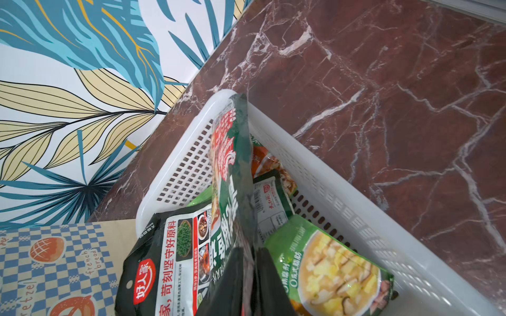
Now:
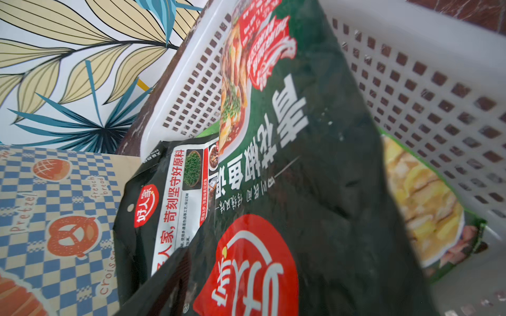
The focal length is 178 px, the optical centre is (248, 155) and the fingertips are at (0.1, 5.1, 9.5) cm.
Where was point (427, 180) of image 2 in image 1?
[348, 256]
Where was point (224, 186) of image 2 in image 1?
[215, 258]
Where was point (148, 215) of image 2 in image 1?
[146, 290]
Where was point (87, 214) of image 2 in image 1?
[84, 293]
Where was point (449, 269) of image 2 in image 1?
[379, 313]
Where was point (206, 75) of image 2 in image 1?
[194, 159]
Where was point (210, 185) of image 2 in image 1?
[200, 254]
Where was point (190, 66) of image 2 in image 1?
[182, 155]
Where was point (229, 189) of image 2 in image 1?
[219, 260]
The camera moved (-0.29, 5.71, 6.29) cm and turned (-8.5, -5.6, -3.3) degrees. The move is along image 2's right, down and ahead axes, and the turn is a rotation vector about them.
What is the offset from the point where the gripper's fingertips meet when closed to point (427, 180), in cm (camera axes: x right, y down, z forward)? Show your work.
Match in image 1: (348, 256)
Lens distortion: small
With the camera's turn undone = (348, 256) rotated by (8.5, 5.6, 3.3) degrees = (358, 234)
Disparity in x = 358 - 427 = -69 px
Pixels from centre = 358 - 248 = 110 px
Depth = (focal length × move right - pixels from centre × move ahead) / disparity = (178 × (-0.29) - 110 × 6.29) / (-69) = (-51.62 - 691.9) / (-69) = -743.52 / (-69) = 10.8 cm
Right of the camera = (x - centre x) × depth / focal length = (427 - 248) × 10.8 / 178 = 10.9 cm
Down from the camera = (y - centre y) × depth / focal length = (180 - 155) × 10.8 / 178 = 1.5 cm
Offset = (right, down, depth) - fingertips = (10.9, 1.5, 10.8) - (0.1, 5.1, 9.5) = (10.8, -3.6, 1.3) cm
Between the fingers? no
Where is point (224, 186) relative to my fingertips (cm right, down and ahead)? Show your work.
Match in image 1: (215, 258)
Lens distortion: small, but non-square pixels can throw off triangulation
Estimated depth ≈ 14.5 cm
Right of the camera ≈ -2.0 cm
Down from the camera ≈ 2.3 cm
Offset = (right, down, depth) - fingertips = (-2.0, 2.3, 14.5) - (0.1, 5.1, 9.5) = (-2.1, -2.8, 5.0) cm
Between the fingers? no
